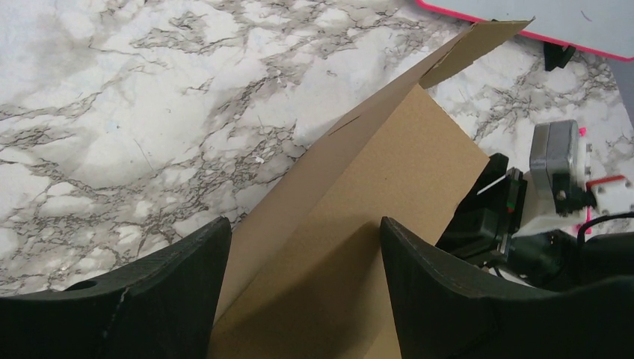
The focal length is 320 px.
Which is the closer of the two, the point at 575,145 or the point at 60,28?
the point at 575,145

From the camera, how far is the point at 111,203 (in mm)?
270

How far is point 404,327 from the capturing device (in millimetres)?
110

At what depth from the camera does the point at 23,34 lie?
259mm

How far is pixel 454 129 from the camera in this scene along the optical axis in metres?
0.172

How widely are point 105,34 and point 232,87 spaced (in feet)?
0.372

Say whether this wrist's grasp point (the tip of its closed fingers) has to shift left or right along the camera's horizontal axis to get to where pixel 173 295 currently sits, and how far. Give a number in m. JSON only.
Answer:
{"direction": "left", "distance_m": 0.034}

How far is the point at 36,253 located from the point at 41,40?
0.172 meters

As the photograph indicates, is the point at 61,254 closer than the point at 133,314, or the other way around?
the point at 133,314

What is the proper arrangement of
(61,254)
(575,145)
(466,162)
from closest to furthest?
(466,162) → (575,145) → (61,254)

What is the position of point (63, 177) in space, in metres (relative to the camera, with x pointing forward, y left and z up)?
(0.259, 0.208, 0.005)

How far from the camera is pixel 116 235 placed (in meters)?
0.269

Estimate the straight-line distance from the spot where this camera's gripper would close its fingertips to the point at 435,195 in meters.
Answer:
0.068

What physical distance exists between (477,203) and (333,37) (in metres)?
0.235

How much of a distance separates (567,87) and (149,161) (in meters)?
0.609

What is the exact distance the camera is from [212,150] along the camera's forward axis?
305 mm

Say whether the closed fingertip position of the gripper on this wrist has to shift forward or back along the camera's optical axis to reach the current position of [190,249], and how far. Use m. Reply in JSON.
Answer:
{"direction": "back", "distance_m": 0.045}

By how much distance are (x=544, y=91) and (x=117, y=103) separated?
570 millimetres

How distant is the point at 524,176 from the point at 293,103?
0.225 m

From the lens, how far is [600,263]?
22.9 cm

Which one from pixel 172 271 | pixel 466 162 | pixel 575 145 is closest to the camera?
pixel 172 271

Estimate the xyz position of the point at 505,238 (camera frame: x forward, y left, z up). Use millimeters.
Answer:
(234, -135, -40)

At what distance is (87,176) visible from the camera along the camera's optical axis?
10.45 inches

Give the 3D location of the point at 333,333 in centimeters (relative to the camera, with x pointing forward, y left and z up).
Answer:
(14.0, -0.6, -6.5)

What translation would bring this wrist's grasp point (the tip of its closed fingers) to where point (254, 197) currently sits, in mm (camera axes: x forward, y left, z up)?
(166, 56, 5)

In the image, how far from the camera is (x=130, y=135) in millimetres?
280

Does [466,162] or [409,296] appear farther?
[466,162]
